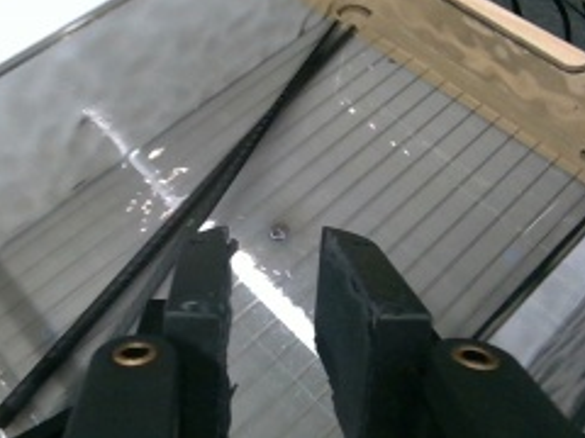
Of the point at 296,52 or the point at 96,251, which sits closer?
the point at 96,251

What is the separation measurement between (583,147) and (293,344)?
5.97 inches

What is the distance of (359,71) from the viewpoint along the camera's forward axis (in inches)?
10.33

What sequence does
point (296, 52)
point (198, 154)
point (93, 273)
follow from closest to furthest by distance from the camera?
1. point (93, 273)
2. point (198, 154)
3. point (296, 52)

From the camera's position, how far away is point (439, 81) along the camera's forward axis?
0.864 ft

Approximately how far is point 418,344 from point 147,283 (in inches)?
5.77

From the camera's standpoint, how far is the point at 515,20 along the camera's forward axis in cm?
23.9

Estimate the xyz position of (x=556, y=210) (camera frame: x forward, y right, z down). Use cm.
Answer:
(23.3, 10.7, -0.3)

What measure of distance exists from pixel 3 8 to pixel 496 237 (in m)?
0.272

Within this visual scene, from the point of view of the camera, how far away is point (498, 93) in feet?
0.840

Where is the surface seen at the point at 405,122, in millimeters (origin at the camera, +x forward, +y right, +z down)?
(250, 50, -43)

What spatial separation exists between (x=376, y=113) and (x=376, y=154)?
0.075 ft

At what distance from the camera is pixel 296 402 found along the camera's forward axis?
0.187m

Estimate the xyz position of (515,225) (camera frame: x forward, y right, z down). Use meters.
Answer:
(0.228, 0.089, 0.003)

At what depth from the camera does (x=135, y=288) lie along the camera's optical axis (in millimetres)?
200

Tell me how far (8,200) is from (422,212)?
167 mm

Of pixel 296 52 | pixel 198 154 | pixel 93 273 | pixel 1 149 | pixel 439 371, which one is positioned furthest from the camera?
pixel 296 52

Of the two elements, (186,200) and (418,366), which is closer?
(418,366)

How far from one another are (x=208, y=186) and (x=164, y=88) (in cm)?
4.6

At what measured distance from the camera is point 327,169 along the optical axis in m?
0.234

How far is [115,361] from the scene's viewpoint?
0.066 metres

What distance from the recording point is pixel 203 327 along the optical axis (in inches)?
2.86
